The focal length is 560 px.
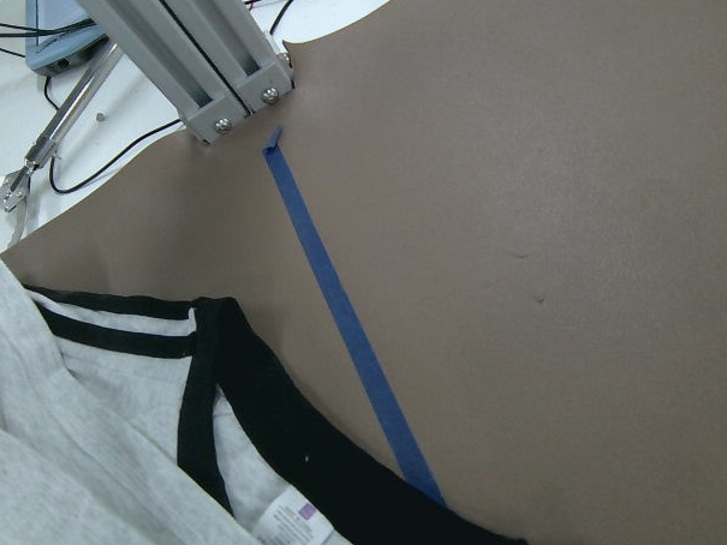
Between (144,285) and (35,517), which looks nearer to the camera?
(35,517)

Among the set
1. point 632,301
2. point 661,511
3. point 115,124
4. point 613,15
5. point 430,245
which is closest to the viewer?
point 661,511

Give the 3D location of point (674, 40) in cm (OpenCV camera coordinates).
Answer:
(14.1, -10.5, 25.1)

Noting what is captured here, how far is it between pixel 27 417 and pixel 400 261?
21.5cm

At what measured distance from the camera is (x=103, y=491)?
0.26 meters

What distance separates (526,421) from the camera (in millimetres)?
202

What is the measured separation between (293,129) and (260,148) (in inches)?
0.87

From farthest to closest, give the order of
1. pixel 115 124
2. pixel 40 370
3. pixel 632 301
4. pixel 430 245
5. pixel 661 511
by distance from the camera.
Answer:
pixel 115 124, pixel 40 370, pixel 430 245, pixel 632 301, pixel 661 511

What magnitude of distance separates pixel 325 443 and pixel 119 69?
0.56 m

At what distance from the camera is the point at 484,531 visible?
190 mm

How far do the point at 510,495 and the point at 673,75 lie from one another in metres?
0.19

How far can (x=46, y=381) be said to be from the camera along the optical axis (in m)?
0.30

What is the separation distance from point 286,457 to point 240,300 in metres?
0.08

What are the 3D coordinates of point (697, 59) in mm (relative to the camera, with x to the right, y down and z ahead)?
(146, -93, 242)

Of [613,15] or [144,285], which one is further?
[144,285]

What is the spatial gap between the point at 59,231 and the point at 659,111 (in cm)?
34.4

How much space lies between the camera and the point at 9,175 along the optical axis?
56.5 cm

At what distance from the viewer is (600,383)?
0.20 m

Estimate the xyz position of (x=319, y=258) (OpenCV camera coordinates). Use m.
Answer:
(-0.022, -0.007, 0.269)

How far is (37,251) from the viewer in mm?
354

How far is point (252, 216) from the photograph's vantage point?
297 mm

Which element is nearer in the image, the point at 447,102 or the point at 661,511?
the point at 661,511

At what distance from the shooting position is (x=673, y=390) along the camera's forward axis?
18.9 cm
